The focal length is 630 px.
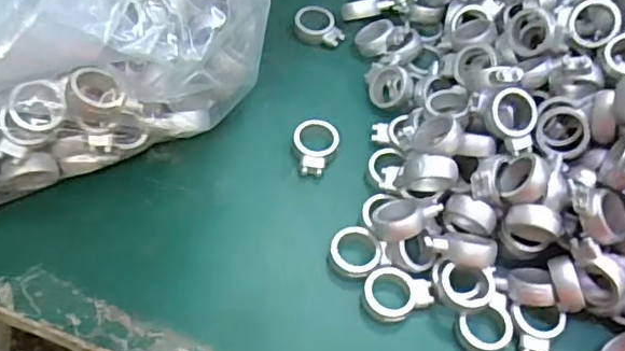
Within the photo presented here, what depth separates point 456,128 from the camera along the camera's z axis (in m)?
0.32

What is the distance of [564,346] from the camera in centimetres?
30.3

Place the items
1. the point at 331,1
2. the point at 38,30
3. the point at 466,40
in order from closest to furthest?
the point at 38,30
the point at 466,40
the point at 331,1

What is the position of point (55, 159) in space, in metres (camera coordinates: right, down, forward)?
(-0.130, -0.008, 0.316)

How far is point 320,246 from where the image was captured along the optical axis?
32.2 centimetres

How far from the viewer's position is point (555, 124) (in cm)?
33.6

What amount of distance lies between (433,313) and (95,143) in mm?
188

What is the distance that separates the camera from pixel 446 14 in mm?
403

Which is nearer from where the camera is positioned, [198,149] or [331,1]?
[198,149]

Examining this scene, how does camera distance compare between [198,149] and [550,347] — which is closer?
[550,347]

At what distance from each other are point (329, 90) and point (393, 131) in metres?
0.05

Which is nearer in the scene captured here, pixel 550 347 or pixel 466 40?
pixel 550 347

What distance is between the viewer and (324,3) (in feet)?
1.43

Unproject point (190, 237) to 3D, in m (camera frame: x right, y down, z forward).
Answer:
(-0.063, 0.032, 0.321)

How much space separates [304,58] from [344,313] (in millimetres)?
172

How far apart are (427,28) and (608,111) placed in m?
0.15

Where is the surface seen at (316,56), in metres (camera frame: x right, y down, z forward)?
(0.002, -0.076, 0.401)

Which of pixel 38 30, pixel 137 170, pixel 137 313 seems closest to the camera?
pixel 38 30

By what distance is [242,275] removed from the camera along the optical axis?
31.1 cm

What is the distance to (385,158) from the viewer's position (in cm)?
34.8

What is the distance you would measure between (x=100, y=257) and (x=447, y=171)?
0.18 metres

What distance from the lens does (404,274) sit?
1.010 feet

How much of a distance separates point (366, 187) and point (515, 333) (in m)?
0.11
